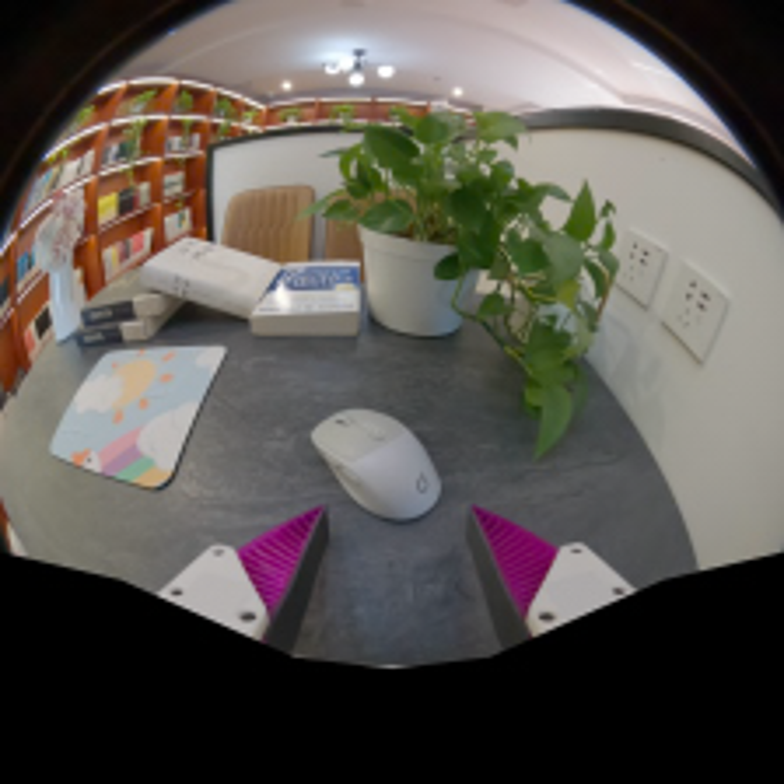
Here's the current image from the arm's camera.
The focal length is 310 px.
<question>From the small white computer mouse at x=376, y=460, how far is the white pot at x=404, y=292?
(A) 22 cm
(B) 13 cm
(C) 4 cm
(D) 7 cm</question>
<answer>A</answer>
<question>From the book at x=309, y=299, how far is the potted plant at x=435, y=201?
(A) 10 cm
(B) 21 cm</question>
<answer>B</answer>
<question>In this image, is the small white computer mouse at x=376, y=460 narrower than 10 cm?
(A) Yes
(B) No</question>
<answer>A</answer>
<question>Work out how far the potted plant at x=435, y=201 is from the camera's viewpoint.
(A) 103 cm
(B) 50 cm
(C) 24 cm</question>
<answer>C</answer>
<question>Which is the far one, the book at x=309, y=299 or the small white computer mouse at x=376, y=460?
(A) the small white computer mouse
(B) the book</question>
<answer>B</answer>
<question>From where this photo was taken, how far away is the white pot at x=404, y=292?
(A) 34 cm
(B) 19 cm
(C) 61 cm</question>
<answer>A</answer>
